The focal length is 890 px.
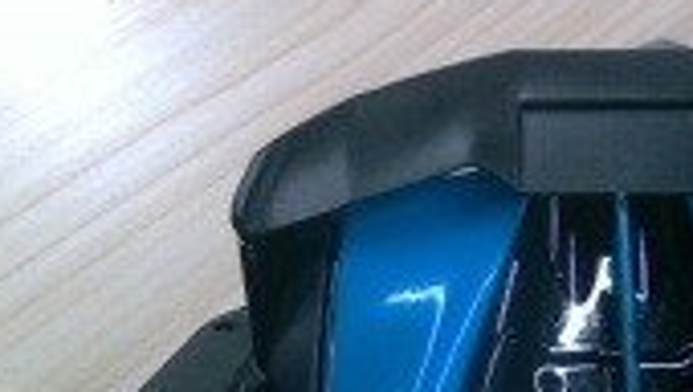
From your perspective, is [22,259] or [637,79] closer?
[637,79]

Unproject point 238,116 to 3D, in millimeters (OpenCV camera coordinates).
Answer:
(-27, -20, 247)

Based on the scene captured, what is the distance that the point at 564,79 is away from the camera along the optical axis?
0.076 m

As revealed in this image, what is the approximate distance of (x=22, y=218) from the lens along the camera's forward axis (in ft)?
0.751

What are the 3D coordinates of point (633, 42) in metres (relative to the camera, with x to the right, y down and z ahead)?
(0.085, -0.045, 0.257)

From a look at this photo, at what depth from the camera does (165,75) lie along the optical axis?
25.8 centimetres

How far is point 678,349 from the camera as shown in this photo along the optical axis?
0.071m

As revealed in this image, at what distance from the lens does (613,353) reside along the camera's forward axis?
72mm

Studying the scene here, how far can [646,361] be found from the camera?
2.83 inches

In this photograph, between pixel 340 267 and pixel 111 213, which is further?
pixel 111 213

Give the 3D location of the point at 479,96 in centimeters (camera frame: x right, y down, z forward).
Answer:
(1.2, -0.9, 7.8)

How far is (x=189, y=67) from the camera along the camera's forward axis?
260 mm

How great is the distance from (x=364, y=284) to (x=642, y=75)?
0.030m

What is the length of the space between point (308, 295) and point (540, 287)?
2.0 cm

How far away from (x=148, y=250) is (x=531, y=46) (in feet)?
0.396

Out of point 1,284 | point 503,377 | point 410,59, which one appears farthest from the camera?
point 410,59

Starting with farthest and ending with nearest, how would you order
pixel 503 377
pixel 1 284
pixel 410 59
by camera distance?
pixel 410 59, pixel 1 284, pixel 503 377

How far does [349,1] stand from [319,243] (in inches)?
8.05

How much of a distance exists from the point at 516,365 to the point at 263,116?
180mm

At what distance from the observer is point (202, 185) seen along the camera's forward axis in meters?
0.232

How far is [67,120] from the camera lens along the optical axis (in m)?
0.249

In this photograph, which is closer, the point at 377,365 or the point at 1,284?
the point at 377,365
